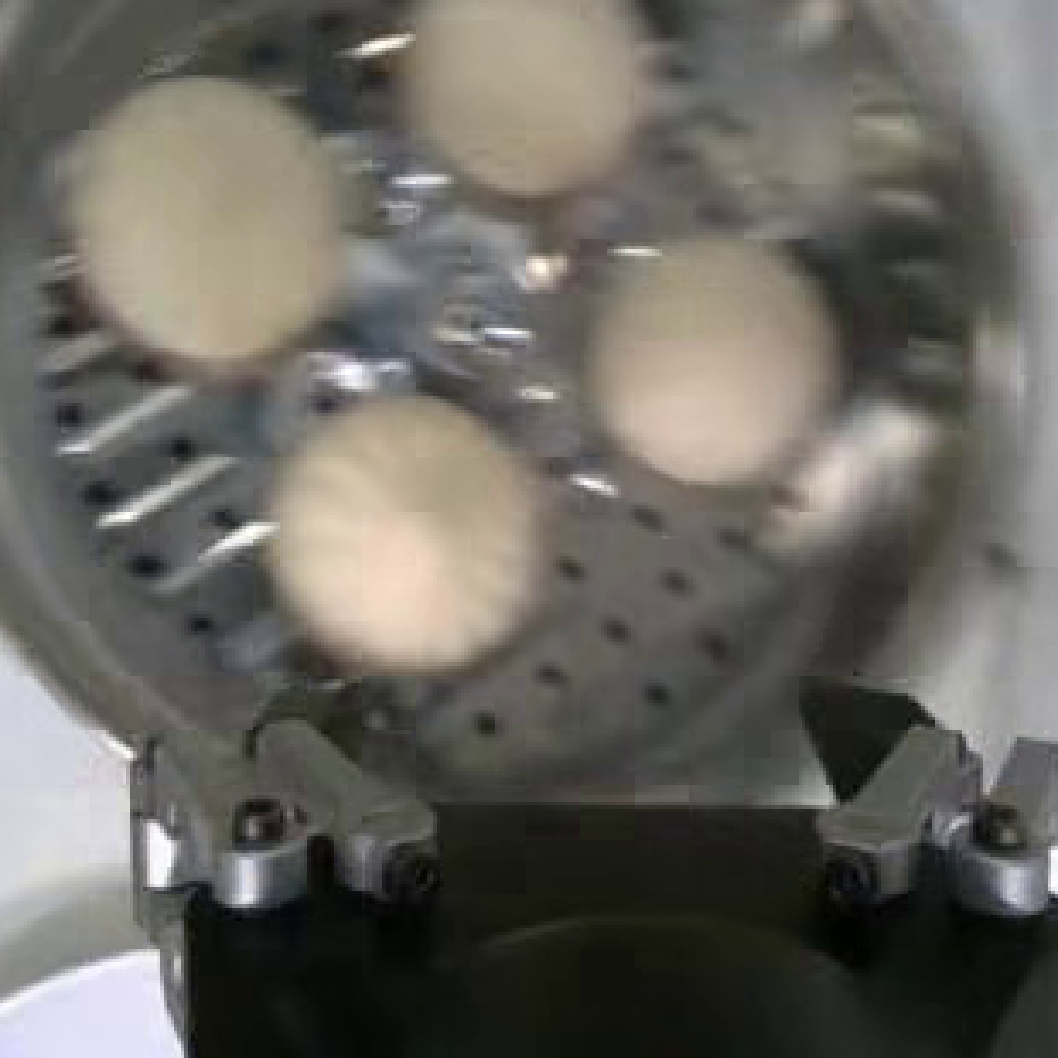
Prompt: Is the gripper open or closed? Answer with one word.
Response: Open

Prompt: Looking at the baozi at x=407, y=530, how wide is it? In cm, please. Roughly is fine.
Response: That'd be about 7 centimeters.

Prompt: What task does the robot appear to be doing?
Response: It seems to be handling the round, bun-like items in a steamer.

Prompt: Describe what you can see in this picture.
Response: A robot gripper is over a round metal pan with small holes in its base, holding pale round items that look like buns.

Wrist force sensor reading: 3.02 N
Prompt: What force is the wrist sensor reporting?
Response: 3.02 N

